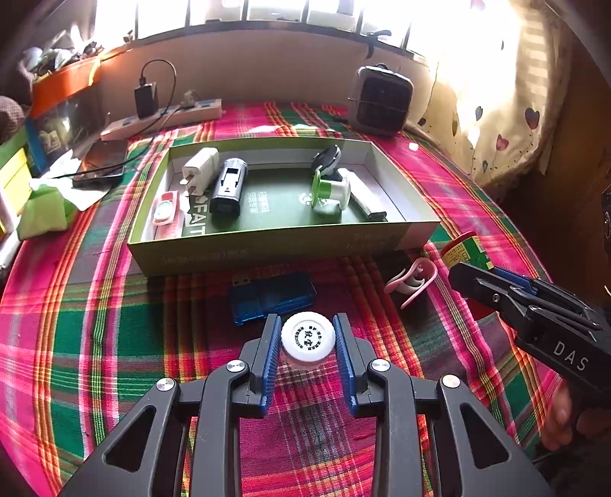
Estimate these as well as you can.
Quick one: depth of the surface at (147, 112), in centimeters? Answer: Close to 30.9 cm.
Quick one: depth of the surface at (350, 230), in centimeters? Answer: Close to 15.9 cm.
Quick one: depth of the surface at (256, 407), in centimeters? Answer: Close to 6.3 cm.
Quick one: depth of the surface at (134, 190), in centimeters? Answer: Close to 20.6 cm.
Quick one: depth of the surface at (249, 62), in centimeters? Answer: Close to 39.5 cm.
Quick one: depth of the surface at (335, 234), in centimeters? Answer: Close to 15.9 cm.
